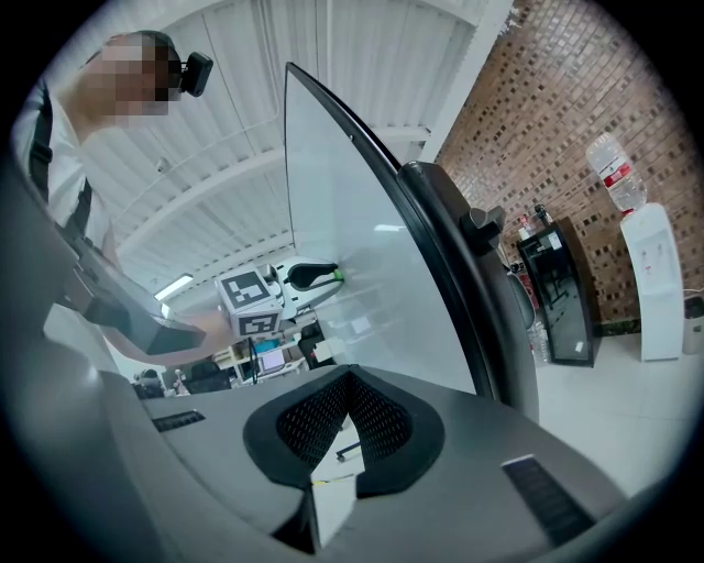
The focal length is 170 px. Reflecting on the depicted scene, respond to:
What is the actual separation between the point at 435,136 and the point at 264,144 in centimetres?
245.8

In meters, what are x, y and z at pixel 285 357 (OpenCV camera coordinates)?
(-1.151, 1.395, 2.679)

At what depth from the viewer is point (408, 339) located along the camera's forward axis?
20.4 cm

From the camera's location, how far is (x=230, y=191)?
6.593 ft

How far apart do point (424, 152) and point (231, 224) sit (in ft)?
12.03

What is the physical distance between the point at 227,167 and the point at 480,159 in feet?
10.62

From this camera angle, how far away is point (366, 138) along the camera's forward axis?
5.91 inches

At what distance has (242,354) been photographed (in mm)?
2821

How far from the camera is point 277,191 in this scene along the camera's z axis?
2459mm

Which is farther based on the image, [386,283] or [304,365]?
[304,365]

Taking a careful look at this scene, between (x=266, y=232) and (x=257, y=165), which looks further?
(x=266, y=232)

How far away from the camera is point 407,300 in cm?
18.1

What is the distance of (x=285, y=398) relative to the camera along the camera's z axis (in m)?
0.07

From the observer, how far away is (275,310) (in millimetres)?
195

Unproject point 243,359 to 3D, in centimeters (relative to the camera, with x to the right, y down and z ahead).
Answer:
(-205.1, 153.3, 269.5)

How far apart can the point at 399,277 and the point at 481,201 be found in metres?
2.50

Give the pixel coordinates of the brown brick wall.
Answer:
(538,120)
